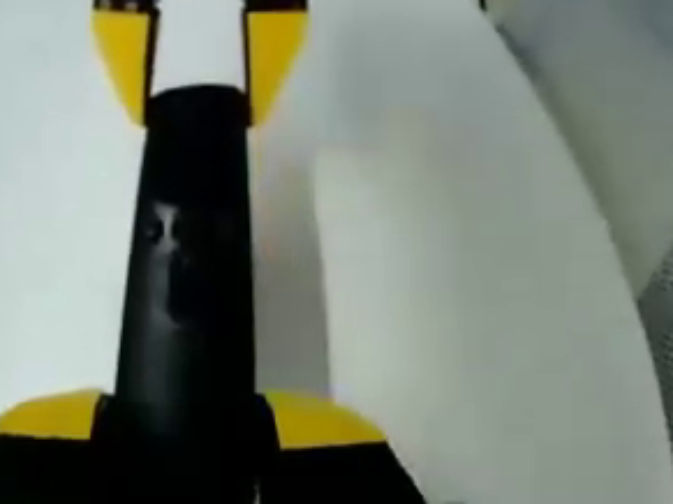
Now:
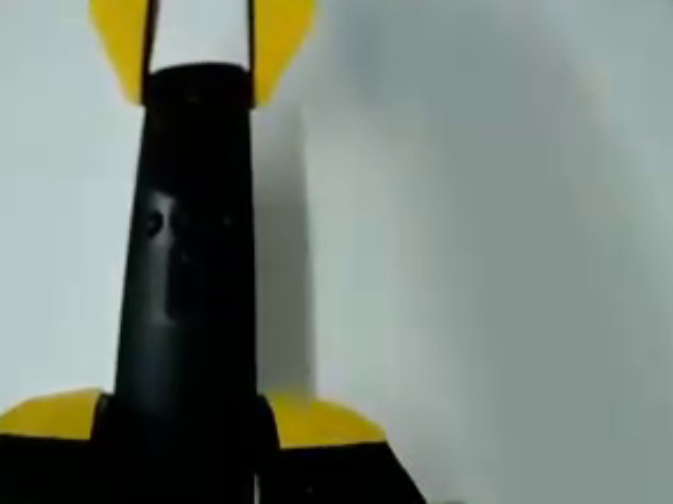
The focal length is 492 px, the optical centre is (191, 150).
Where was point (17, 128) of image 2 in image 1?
out of view
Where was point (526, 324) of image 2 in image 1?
hidden
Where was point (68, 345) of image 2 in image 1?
out of view
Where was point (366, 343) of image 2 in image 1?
[6, 371]
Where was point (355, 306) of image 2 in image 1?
[7, 341]
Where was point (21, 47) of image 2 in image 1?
out of view
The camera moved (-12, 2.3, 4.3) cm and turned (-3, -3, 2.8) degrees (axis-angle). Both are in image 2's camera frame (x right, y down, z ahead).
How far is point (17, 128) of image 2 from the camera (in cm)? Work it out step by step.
Same point in image 1: out of view, so can't triangulate
Estimated depth: about 26.1 cm
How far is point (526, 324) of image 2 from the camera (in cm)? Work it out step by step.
Same point in image 1: hidden, so can't triangulate
Estimated depth: about 12.9 cm
